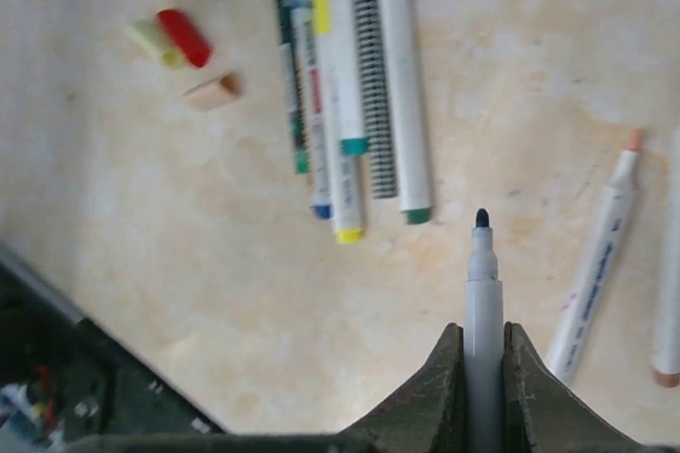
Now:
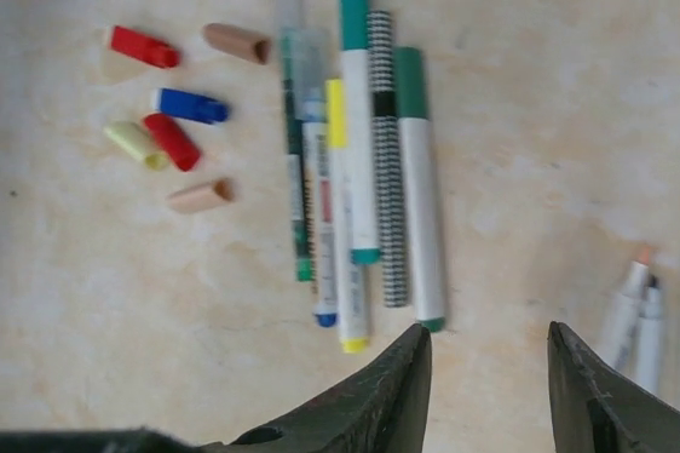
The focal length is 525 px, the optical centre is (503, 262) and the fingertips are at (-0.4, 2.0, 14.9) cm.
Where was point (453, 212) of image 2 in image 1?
[436, 99]
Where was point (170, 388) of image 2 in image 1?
[205, 275]
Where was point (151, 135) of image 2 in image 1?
[166, 31]
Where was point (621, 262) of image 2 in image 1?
[606, 148]
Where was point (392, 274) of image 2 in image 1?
[378, 164]
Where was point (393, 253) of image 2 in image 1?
[379, 143]
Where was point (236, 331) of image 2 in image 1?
[253, 223]
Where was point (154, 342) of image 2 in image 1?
[189, 233]
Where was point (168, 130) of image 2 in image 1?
[180, 25]
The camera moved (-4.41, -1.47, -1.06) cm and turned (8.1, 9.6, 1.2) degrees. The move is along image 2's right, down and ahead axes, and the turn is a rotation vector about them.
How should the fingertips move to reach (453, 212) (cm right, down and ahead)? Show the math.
Same point in image 1: (436, 99)
Lens distortion: small
Without the rotation = (436, 99) rotated by (-8.1, -9.6, -1.2) degrees = (345, 176)
Parallax in x = 345 - 453 = -108 px
Pixels from centre = 345 - 503 = -158 px
Depth = (focal length × move right - pixels from centre × move ahead) / parallax = (525 × (-4.41) - (-158) × (-1.06)) / (-108) = (-2315.25 - 167.48) / (-108) = -2482.73 / (-108) = 23.0 cm
Right of the camera = (x - centre x) × depth / focal length = (453 - 503) × 23.0 / 525 = -2.2 cm
Down from the camera = (y - centre y) × depth / focal length = (212 - 262) × 23.0 / 525 = -2.2 cm
From the fingertips = (right, down, depth) - fingertips = (-2.2, -2.2, 23.0) - (-0.4, 2.0, 14.9) = (-1.8, -4.2, 8.1) cm
Between the fingers? no
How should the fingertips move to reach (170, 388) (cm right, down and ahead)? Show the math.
Same point in image 1: (205, 275)
Lens distortion: small
Without the rotation = (205, 275) rotated by (-8.1, -9.6, -1.2) degrees = (70, 365)
Parallax in x = 70 - 170 = -100 px
Pixels from centre = 70 - 503 = -433 px
Depth = (focal length × move right - pixels from centre × move ahead) / parallax = (525 × (-4.41) - (-433) × (-1.06)) / (-100) = (-2315.25 - 458.98) / (-100) = -2774.23 / (-100) = 27.7 cm
Right of the camera ≈ -17.8 cm
Down from the camera ≈ 6.7 cm
From the fingertips = (right, down, depth) - fingertips = (-17.8, 6.7, 27.7) - (-0.4, 2.0, 14.9) = (-17.4, 4.7, 12.8) cm
Between the fingers? no
